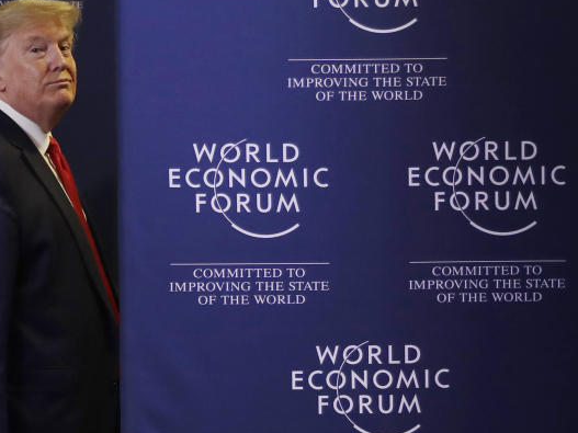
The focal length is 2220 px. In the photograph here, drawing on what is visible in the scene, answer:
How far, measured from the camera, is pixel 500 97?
413 centimetres

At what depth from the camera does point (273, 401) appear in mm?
4137

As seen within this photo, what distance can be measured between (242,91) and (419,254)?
451 mm

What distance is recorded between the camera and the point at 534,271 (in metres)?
4.16

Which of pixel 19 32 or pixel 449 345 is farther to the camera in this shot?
pixel 19 32

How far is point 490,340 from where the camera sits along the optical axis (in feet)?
13.7

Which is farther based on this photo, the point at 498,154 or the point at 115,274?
the point at 115,274

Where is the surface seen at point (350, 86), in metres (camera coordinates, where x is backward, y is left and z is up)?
(-4.11, -0.11, 0.24)

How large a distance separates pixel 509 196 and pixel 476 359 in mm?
313

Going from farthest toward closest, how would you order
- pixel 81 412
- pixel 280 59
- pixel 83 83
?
pixel 83 83
pixel 81 412
pixel 280 59

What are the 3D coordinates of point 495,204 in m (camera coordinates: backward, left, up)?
(-4.16, -0.39, 0.02)

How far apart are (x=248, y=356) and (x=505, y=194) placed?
0.57 m

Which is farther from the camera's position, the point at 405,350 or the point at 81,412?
the point at 81,412

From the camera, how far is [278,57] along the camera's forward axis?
13.4ft

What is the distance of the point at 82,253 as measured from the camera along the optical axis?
16.6ft

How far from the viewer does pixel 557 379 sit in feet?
13.7

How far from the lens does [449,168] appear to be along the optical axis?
415 centimetres

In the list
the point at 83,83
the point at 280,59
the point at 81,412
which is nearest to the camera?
the point at 280,59

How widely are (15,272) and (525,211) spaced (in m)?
1.21

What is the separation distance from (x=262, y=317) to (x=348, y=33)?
0.55m

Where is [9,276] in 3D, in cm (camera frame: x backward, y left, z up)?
(-470, 59, -13)

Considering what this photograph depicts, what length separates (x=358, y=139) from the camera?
4110 mm

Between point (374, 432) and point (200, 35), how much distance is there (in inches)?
32.0
